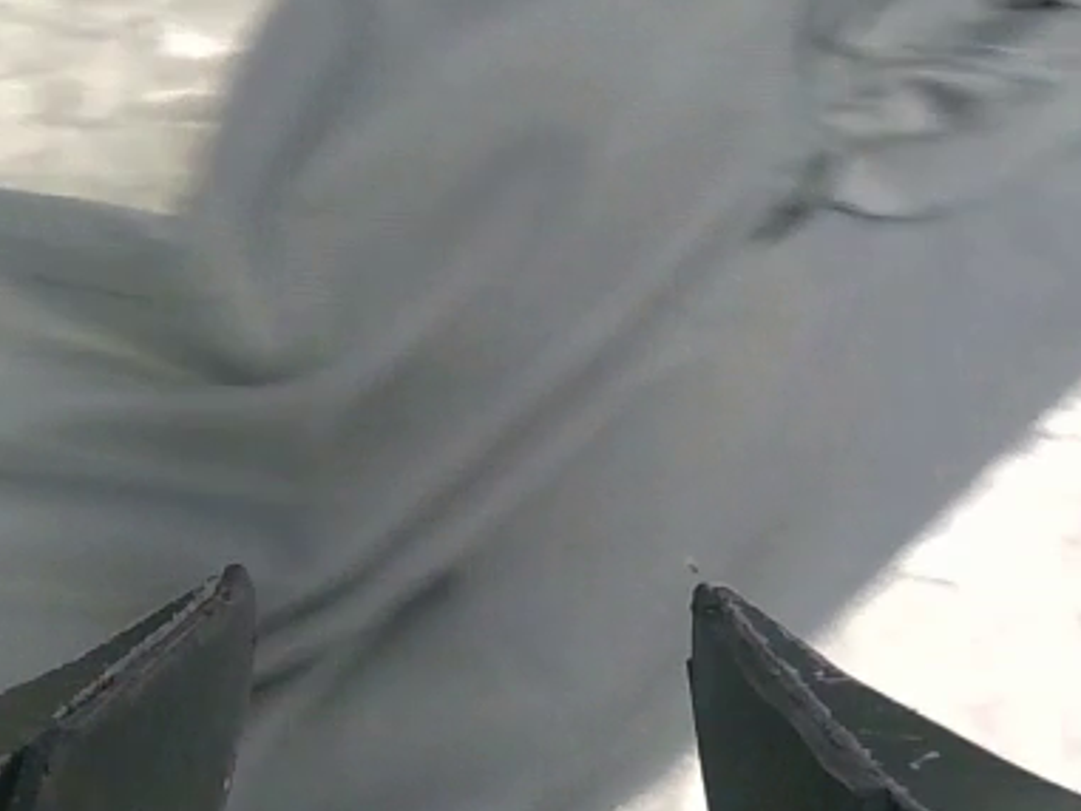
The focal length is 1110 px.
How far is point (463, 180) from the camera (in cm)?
23.1
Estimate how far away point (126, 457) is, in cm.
20.4
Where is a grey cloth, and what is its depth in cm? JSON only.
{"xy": [696, 165], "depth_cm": 26.1}
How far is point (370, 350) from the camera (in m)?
0.224
